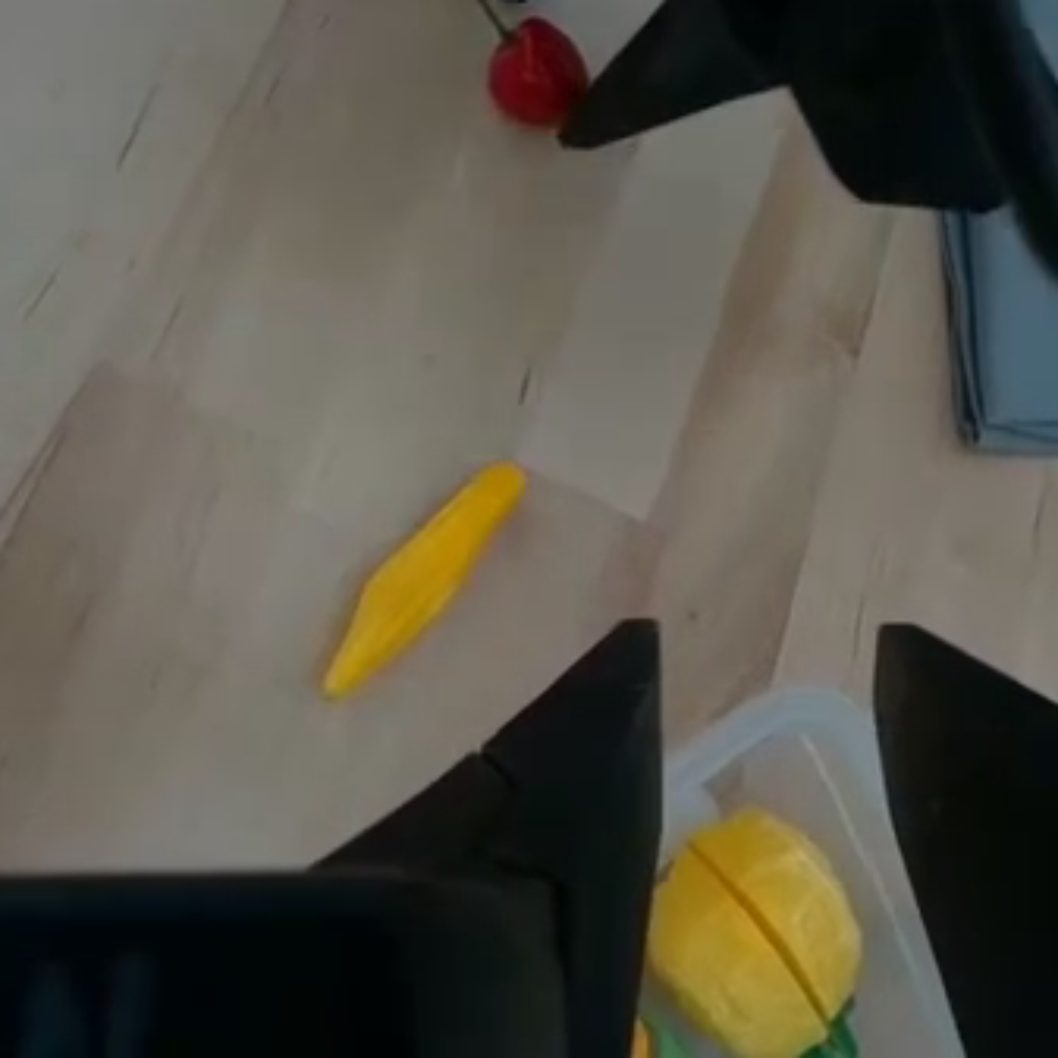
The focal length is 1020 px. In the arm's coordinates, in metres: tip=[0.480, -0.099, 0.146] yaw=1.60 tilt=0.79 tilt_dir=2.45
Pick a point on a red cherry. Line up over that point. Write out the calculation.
Red cherry: pixel (538, 80)
Going straight down, the gripper lands at: (365, 706)
Error right in the image ~ 0.025 m
Error up in the image ~ 0.153 m
Image right, in the arm's axes = (cos(yaw), sin(yaw)) = (cos(1.60), sin(1.60)) = (-0.029, 1.000)
Image up, in the arm's axes = (-sin(yaw), cos(yaw)) = (-1.000, -0.029)
Move = error right * image right + error up * image up = 0.025 * (-0.029, 1.000) + 0.153 * (-1.000, -0.029) = (-0.154, 0.021) m
Goal = tip + move = (0.480, -0.099) + (-0.154, 0.021) = (0.326, -0.078) m
Distance to move = sqrt((-0.154)**2 + 0.021**2) = 0.155 m
Already lined up (within 0.02 m)? 0.155 >= 0.02, so no
